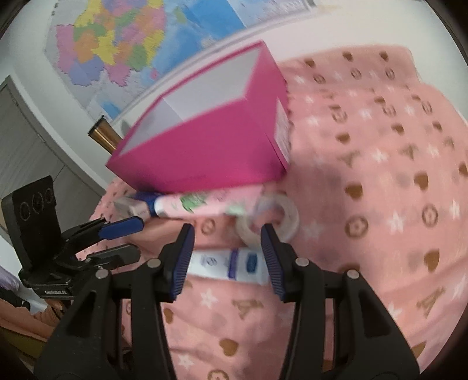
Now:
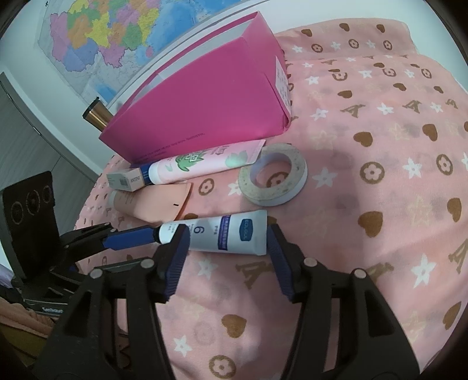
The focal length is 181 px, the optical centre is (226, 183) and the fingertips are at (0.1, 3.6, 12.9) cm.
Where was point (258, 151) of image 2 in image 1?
[256, 200]
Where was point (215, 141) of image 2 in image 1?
[216, 183]
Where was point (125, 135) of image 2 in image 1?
[132, 168]
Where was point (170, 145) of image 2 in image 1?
[175, 181]
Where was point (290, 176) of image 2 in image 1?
[283, 225]
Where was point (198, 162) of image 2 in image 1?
[201, 206]
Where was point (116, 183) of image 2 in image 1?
[123, 212]
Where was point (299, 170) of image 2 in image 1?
[291, 221]
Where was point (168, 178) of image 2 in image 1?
[173, 215]
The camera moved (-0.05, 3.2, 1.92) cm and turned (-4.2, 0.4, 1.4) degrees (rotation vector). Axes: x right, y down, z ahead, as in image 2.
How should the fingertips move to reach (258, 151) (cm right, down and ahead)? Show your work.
Same point in image 1: (256, 200)
Lens distortion: small
Corrected for the turn = (256, 200) rotated by (4.2, -0.4, -1.4) degrees = (255, 186)
Parallax in y = 186 - 151 = 35 px
Pixels from centre = 186 - 183 = 3 px
Depth = (focal length * move down - pixels from centre * move ahead) / parallax = (181 * 3.2 - 3 * 1.92) / 35 = (579.2 - 5.76) / 35 = 573.44 / 35 = 16.4 cm
Right of the camera = (x - centre x) * depth / focal length = (258 - 226) * 16.4 / 181 = 2.9 cm
Down from the camera = (y - centre y) * depth / focal length = (151 - 183) * 16.4 / 181 = -2.9 cm
Offset = (right, down, depth) - fingertips = (2.9, -2.9, 16.4) - (0.1, 3.6, 12.9) = (2.8, -6.5, 3.5) cm
Is that point where the fingertips would close? no
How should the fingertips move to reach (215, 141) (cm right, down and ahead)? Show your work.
Same point in image 1: (216, 183)
Lens distortion: small
Corrected for the turn = (216, 183) rotated by (4.2, -0.4, -1.4) degrees = (215, 170)
Parallax in y = 170 - 141 = 29 px
Pixels from centre = 170 - 183 = -13 px
Depth = (focal length * move down - pixels from centre * move ahead) / parallax = (181 * 3.2 - (-13) * 1.92) / 29 = (579.2 - (-24.96)) / 29 = 604.16 / 29 = 20.8 cm
Right of the camera = (x - centre x) * depth / focal length = (215 - 226) * 20.8 / 181 = -1.3 cm
Down from the camera = (y - centre y) * depth / focal length = (141 - 183) * 20.8 / 181 = -4.8 cm
Offset = (right, down, depth) - fingertips = (-1.3, -4.8, 20.8) - (0.1, 3.6, 12.9) = (-1.4, -8.4, 7.9) cm
Is that point where the fingertips would close? no
